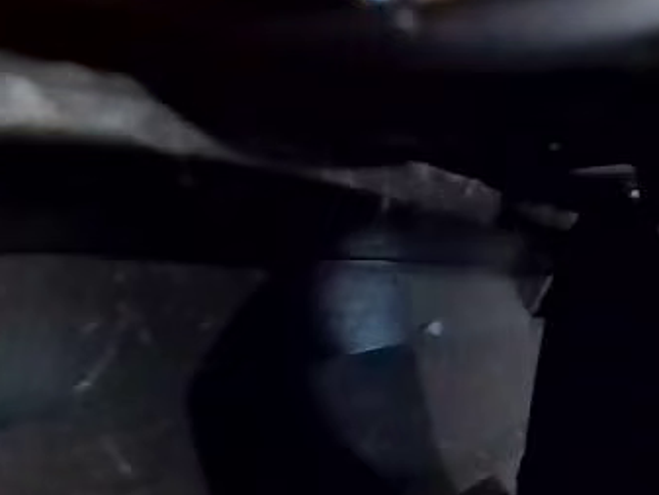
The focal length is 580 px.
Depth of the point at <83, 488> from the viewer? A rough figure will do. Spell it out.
Six centimetres
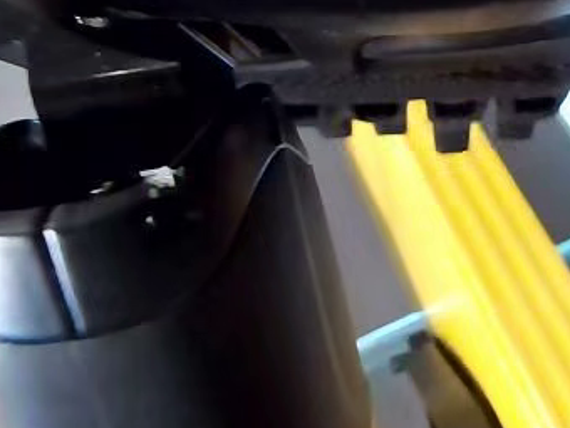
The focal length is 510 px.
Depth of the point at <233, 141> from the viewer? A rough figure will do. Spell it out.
Six centimetres
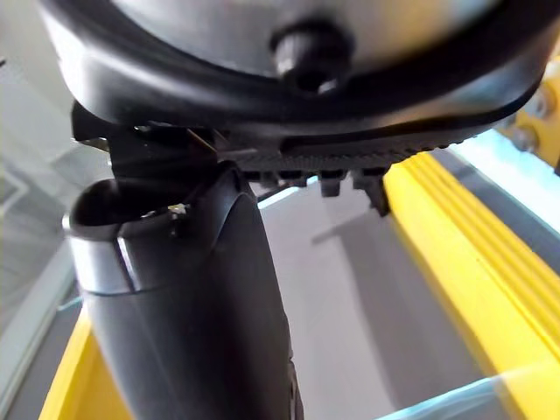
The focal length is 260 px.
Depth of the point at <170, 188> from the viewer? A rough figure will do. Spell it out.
Seven centimetres
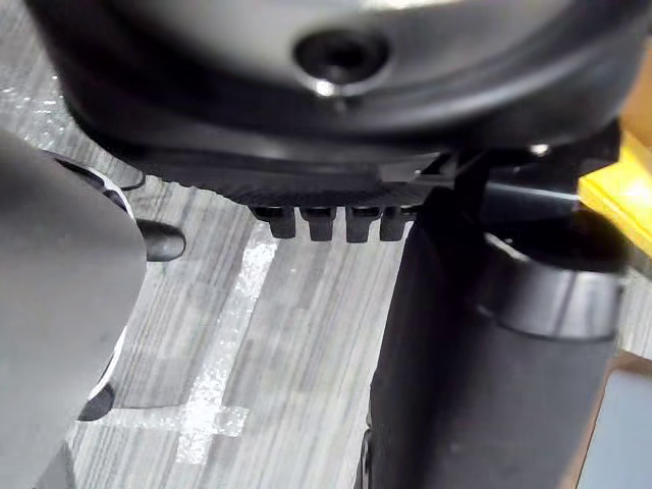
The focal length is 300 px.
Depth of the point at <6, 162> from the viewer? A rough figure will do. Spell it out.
Twelve centimetres
